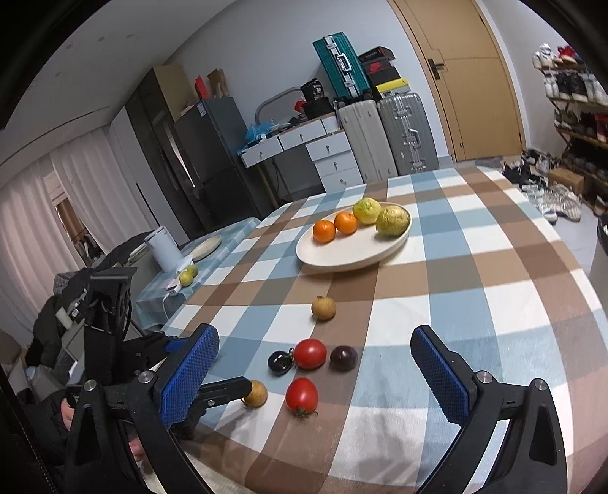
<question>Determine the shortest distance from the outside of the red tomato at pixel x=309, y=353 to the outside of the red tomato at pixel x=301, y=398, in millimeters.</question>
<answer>21 mm</answer>
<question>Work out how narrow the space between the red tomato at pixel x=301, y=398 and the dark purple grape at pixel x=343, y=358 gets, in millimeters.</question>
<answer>26 mm</answer>
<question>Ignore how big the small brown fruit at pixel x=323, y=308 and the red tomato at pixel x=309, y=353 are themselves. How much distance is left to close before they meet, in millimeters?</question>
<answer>45 mm</answer>
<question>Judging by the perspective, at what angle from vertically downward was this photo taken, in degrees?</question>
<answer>65°</answer>
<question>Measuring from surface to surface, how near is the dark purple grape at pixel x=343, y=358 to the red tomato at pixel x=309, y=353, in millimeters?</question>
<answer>10 mm</answer>
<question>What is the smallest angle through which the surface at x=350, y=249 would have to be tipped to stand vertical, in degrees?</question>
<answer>90°</answer>
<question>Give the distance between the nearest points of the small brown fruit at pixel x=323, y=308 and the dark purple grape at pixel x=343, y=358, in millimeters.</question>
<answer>60 mm</answer>
